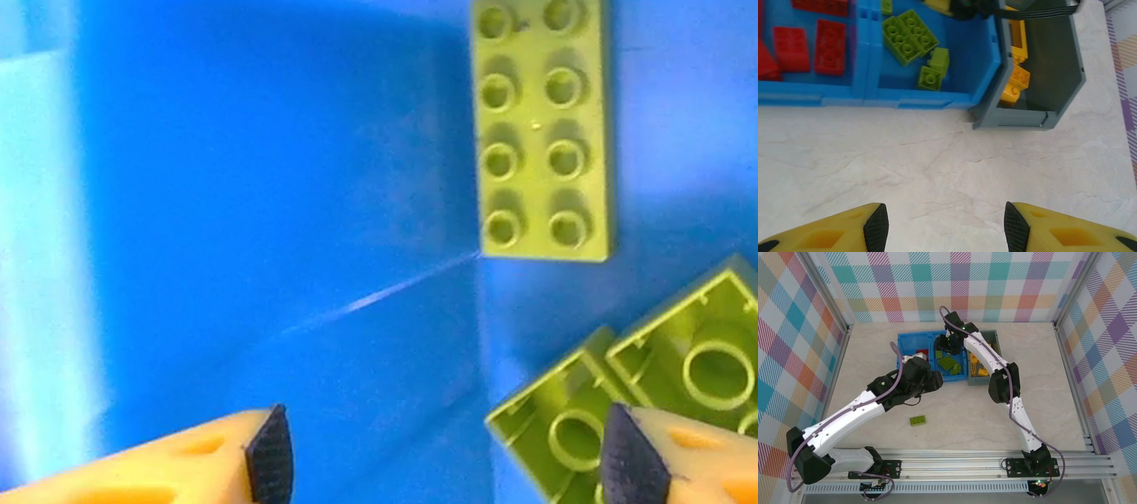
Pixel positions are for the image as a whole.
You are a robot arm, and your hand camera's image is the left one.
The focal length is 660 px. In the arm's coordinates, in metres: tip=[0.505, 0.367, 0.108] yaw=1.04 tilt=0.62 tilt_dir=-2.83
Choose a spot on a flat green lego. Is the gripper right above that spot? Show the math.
Flat green lego: at (544, 120)
Spot straight below the gripper: (581, 330)
Error right in the picture ≈ -0.009 m
Error up in the picture ≈ 0.048 m
Picture right, in the arm's axes = (cos(yaw), sin(yaw)) = (cos(1.04), sin(1.04)) = (0.506, 0.862)
Picture up, in the arm's axes = (-sin(yaw), cos(yaw)) = (-0.862, 0.506)
Move = error right * picture right + error up * picture up = -0.009 * (0.506, 0.862) + 0.048 * (-0.862, 0.506) = (-0.046, 0.017) m
Target = tip + move = (0.505, 0.367) + (-0.046, 0.017) = (0.459, 0.384) m
Distance to move = sqrt((-0.046)^2 + 0.017^2) = 0.049 m
Lined up (within 0.02 m)? 0.049 >= 0.02, so no
